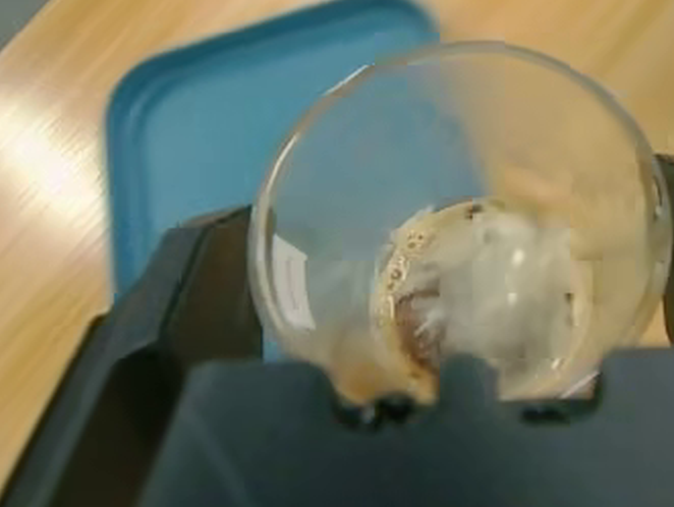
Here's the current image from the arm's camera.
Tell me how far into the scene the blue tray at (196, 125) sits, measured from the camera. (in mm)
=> 306 mm
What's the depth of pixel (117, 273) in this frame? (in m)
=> 0.29 m
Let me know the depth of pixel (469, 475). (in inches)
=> 2 in
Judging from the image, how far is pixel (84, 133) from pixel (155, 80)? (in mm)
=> 45 mm
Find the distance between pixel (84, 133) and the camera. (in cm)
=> 33 cm
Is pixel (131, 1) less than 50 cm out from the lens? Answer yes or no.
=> yes
